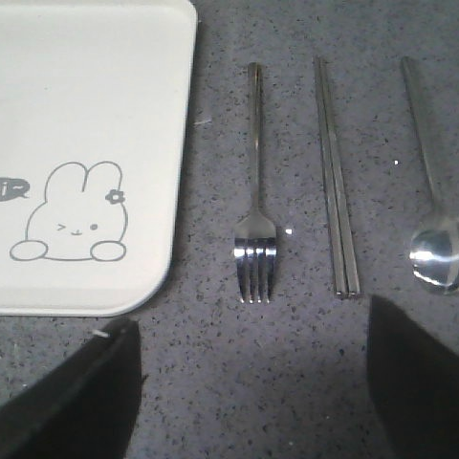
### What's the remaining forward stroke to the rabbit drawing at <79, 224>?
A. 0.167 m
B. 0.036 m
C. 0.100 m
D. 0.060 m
A

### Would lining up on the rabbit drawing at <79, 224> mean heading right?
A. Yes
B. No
B

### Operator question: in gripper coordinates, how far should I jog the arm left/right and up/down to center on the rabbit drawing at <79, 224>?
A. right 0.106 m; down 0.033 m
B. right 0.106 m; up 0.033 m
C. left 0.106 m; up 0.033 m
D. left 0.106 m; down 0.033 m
D

